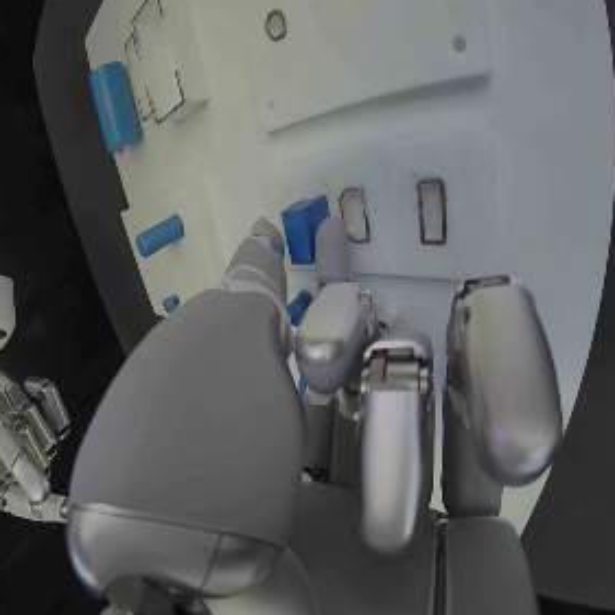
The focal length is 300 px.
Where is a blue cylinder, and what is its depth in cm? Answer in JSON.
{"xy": [110, 88], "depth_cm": 18.8}
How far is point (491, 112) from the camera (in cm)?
8.9
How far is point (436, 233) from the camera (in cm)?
11.6
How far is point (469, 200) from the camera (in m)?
0.10
